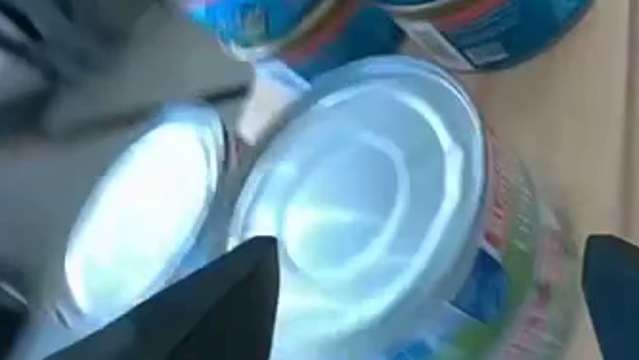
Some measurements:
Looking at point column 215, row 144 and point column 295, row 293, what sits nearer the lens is point column 295, row 293.
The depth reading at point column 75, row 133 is 3.36 metres.
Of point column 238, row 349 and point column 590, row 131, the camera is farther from point column 590, row 131.
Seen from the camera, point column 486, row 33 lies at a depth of 0.21 metres.
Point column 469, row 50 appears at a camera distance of 0.22 metres.
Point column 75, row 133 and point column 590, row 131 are 3.46 metres apart.
